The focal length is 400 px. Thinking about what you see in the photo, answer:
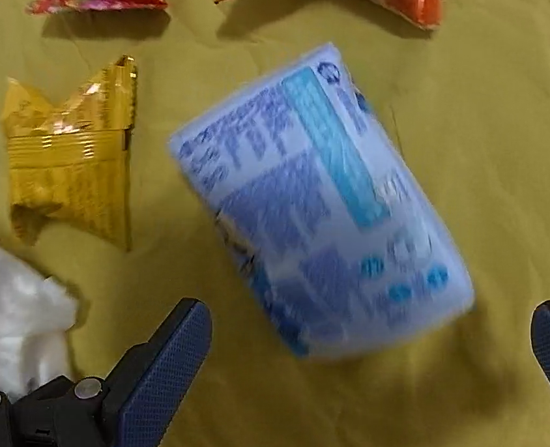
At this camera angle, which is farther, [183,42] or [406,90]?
[183,42]

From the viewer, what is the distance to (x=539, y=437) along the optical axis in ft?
0.430

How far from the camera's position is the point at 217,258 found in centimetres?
16.9

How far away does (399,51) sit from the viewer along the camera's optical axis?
141 millimetres

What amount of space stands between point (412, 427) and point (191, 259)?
0.118 metres

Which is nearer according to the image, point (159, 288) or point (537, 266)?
point (537, 266)

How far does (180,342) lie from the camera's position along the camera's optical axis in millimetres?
102

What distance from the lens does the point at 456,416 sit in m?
0.142

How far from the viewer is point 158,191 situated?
17.5 centimetres

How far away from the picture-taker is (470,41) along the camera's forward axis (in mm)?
133

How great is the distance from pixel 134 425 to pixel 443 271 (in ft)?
0.329

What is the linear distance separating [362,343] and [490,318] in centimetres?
5.4

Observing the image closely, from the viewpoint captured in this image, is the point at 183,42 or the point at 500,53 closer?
the point at 500,53

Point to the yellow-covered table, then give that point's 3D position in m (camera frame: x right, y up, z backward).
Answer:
(536, 111), at (0.101, 0.043, -0.128)

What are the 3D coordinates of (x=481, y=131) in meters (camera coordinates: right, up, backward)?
(0.078, 0.035, -0.135)

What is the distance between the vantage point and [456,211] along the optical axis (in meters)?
0.139

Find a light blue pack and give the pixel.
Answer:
(321, 203)

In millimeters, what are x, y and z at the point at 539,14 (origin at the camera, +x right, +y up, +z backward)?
(106, 88, -123)

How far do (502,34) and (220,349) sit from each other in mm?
179
